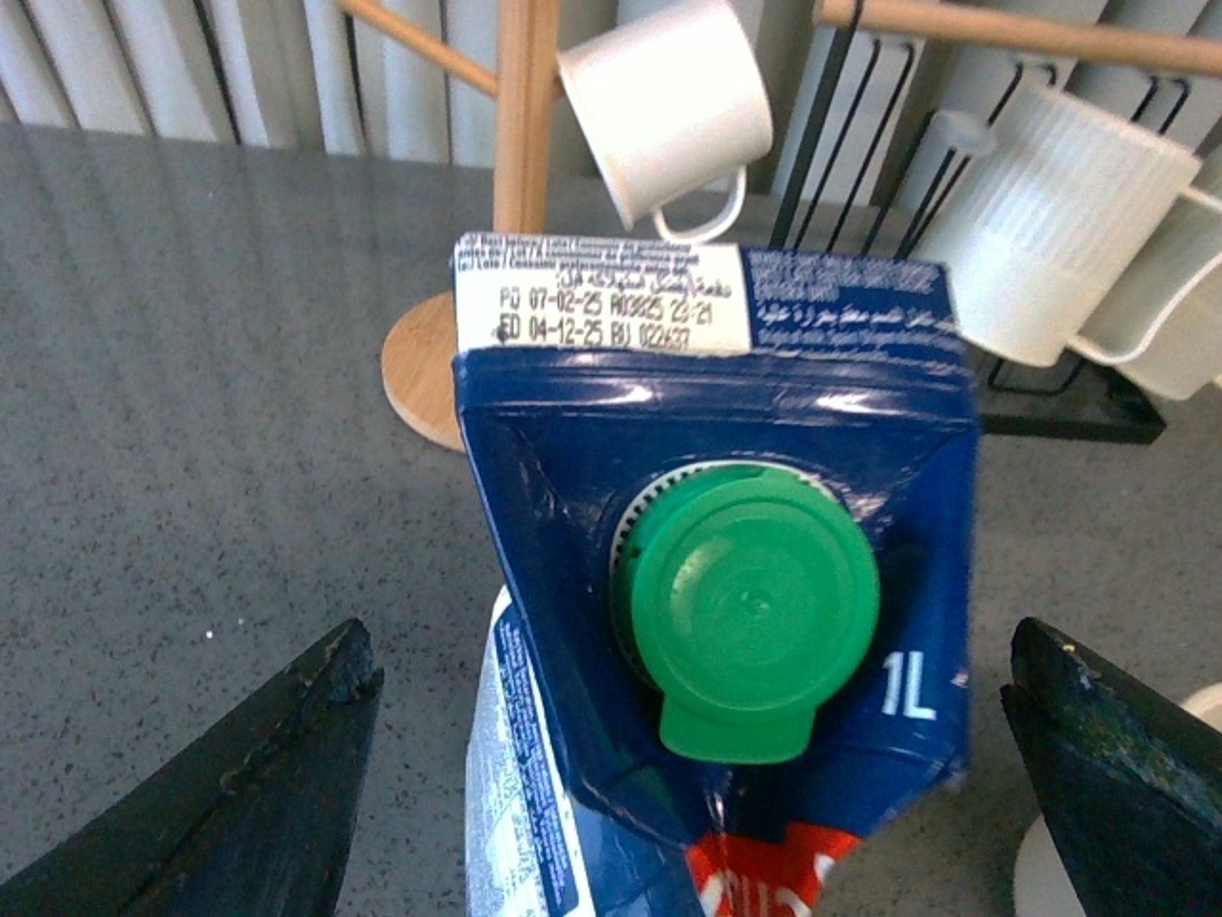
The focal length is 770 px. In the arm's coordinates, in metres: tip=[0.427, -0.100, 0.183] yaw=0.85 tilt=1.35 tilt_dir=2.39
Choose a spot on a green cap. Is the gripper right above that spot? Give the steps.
Green cap: at (747, 602)
Spot straight below the gripper: (678, 631)
Offset right in the image ~ 0.003 m
Offset up in the image ~ -0.009 m (measured in the arm's xy plane; from this camera angle, the point appears above the landing spot)
Image right, in the arm's axes = (cos(yaw), sin(yaw)) = (cos(0.85), sin(0.85)) = (0.660, 0.751)
Image up, in the arm's axes = (-sin(yaw), cos(yaw)) = (-0.751, 0.660)
Move = offset right * image right + offset up * image up = 0.003 * (0.660, 0.751) + (-0.009) * (-0.751, 0.660) = (0.009, -0.004) m
Target = tip + move = (0.427, -0.100) + (0.009, -0.004) = (0.436, -0.104) m
Length of the move = sqrt(0.009**2 + (-0.004)**2) = 0.010 m
Lined up (within 0.02 m)? 0.010 < 0.02, so yes
